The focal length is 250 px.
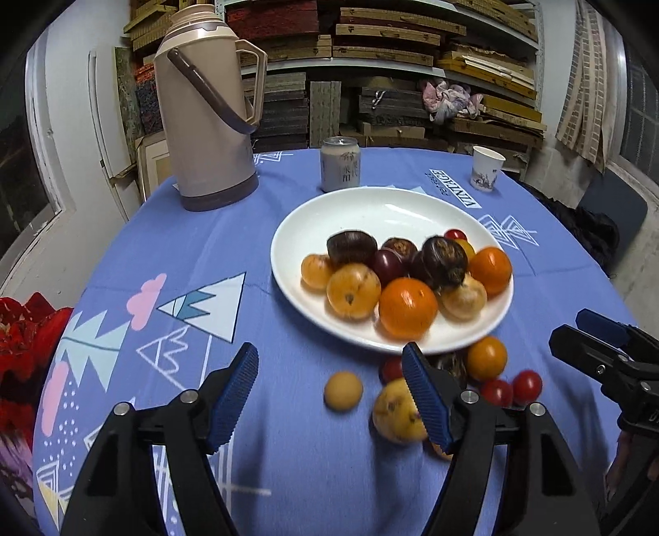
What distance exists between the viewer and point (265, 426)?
0.521ft

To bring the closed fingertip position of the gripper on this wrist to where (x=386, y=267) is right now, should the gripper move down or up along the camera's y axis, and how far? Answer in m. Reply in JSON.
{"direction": "up", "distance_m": 0.046}

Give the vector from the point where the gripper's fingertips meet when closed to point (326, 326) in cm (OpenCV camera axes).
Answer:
(-0.3, -0.2, 4.7)

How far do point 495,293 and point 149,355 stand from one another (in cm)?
34.3

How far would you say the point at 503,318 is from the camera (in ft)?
0.720

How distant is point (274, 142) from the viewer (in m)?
1.224

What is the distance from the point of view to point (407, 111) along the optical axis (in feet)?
3.602

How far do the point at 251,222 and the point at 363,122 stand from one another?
1168 mm

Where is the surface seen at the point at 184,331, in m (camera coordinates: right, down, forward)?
(-0.144, 0.050, 0.217)

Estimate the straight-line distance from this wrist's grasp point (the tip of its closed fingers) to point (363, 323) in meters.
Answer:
0.086

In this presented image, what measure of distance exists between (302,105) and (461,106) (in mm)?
851

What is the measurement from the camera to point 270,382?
0.604 feet

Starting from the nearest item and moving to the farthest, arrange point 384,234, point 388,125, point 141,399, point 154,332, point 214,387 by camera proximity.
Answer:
point 214,387
point 141,399
point 154,332
point 384,234
point 388,125

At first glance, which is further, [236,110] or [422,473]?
[236,110]

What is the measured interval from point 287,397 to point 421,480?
118 mm

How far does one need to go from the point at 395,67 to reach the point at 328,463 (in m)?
1.475

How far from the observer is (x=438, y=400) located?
2.92 inches

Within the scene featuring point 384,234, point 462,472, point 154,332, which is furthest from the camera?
point 384,234

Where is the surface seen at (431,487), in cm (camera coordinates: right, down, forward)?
(6.9, 14.2, 12.0)

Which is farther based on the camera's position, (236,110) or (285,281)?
(236,110)

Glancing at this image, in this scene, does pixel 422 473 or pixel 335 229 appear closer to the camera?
pixel 422 473

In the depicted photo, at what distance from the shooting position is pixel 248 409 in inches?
6.60

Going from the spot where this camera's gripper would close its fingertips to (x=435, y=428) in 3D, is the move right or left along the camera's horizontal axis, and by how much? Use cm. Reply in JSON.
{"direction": "right", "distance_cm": 3.6}

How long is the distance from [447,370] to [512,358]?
0.299ft

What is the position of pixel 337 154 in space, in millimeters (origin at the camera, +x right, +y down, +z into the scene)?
(11, -189, 348)

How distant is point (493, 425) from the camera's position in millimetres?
57

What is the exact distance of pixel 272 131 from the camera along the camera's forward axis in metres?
1.177
